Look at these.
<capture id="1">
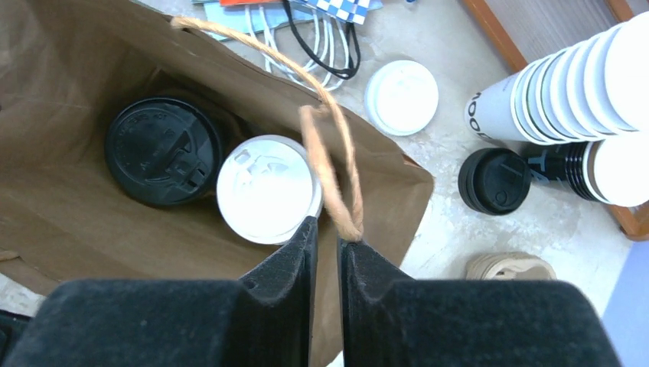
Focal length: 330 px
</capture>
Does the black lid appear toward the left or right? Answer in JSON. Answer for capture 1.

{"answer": "right"}

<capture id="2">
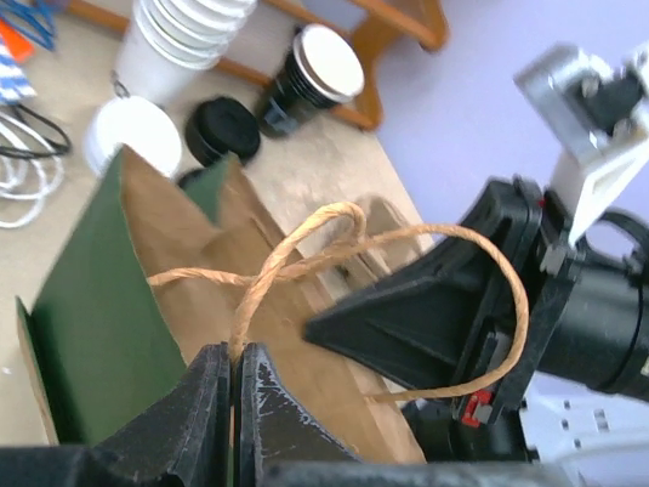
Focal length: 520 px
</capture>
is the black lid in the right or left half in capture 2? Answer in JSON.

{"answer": "left"}

